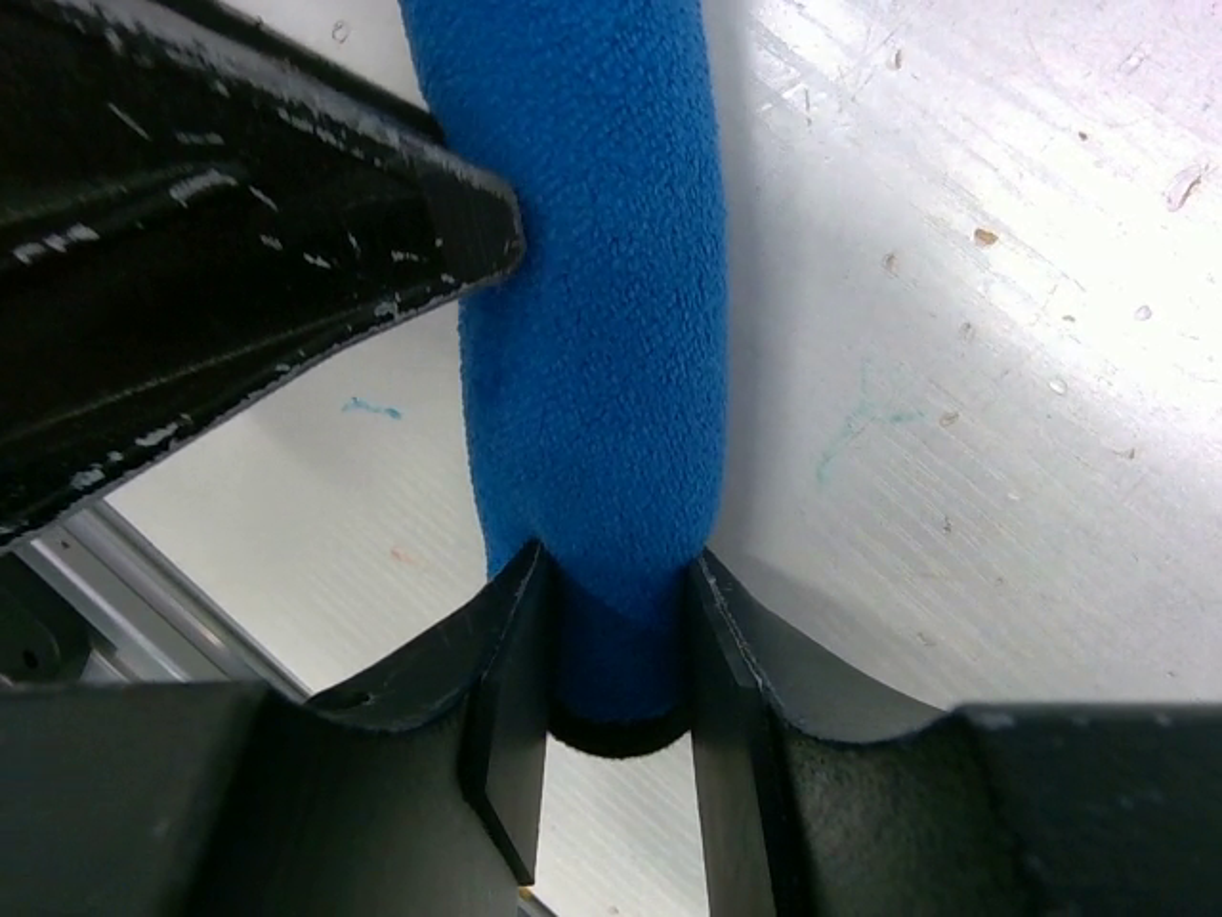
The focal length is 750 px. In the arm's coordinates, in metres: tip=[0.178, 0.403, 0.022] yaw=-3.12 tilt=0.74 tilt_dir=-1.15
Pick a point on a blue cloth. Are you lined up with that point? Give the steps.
Blue cloth: at (579, 100)
Going straight down, the gripper lands at: (619, 560)
Offset right in the image ≈ 0.002 m
Offset up in the image ≈ 0.079 m
Image right, in the arm's axes = (cos(yaw), sin(yaw)) = (cos(-3.12), sin(-3.12)) = (-1.000, -0.022)
Image up, in the arm's axes = (-sin(yaw), cos(yaw)) = (0.022, -1.000)
Move = offset right × image right + offset up × image up = 0.002 × (-1.000, -0.022) + 0.079 × (0.022, -1.000) = (0.000, -0.079) m
Goal = tip + move = (0.178, 0.403) + (0.000, -0.079) = (0.178, 0.324) m
Length of the move = √(0.000² + (-0.079)²) = 0.079 m
Lined up (within 0.02 m)? 0.079 ≥ 0.02, so no
